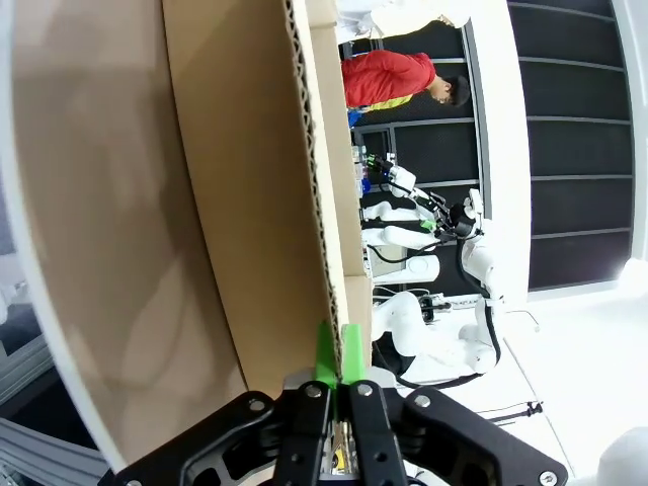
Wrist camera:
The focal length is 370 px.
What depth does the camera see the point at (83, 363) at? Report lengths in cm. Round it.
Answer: The point at (83, 363) sits about 12 cm away.
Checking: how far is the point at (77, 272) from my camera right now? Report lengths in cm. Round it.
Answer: About 13 cm from the camera.
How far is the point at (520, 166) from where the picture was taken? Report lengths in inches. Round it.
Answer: Approximately 178 in.
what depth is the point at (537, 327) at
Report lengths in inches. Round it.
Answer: Roughly 174 in from the viewpoint.
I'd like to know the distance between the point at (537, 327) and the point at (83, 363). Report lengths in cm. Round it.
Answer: My estimate is 539 cm.
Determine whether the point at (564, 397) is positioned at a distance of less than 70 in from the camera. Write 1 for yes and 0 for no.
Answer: 0
